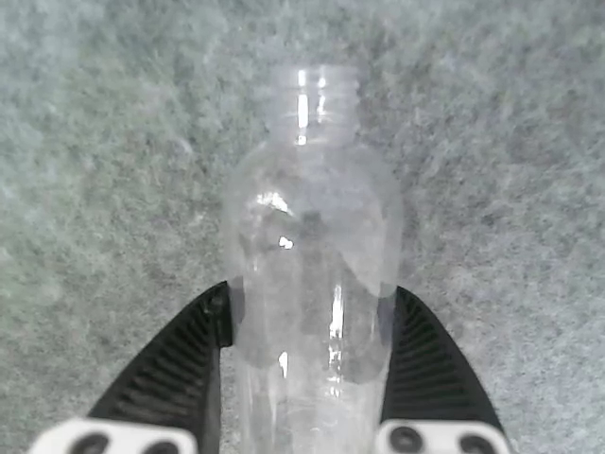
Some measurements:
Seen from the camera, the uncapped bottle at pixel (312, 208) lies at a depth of 122 mm.
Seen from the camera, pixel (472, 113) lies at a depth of 122 mm.
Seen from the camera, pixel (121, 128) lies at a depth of 120 mm.
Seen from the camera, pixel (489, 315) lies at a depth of 150 mm.
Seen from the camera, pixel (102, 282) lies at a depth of 138 mm.
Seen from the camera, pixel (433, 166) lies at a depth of 128 mm.
